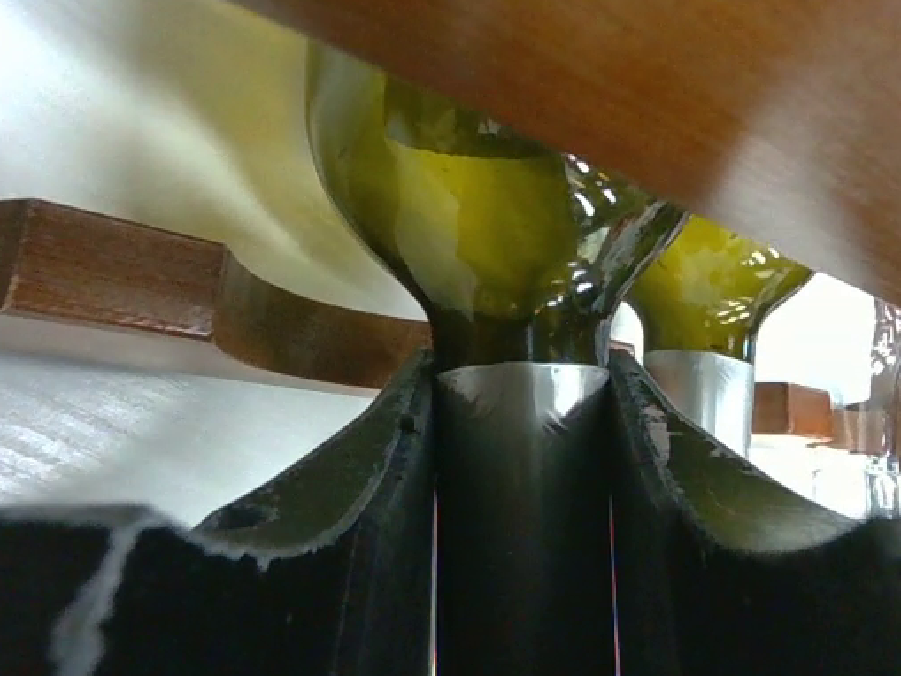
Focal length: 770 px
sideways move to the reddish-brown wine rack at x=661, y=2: 0.8 centimeters right
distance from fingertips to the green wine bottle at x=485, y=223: 4.7 centimeters
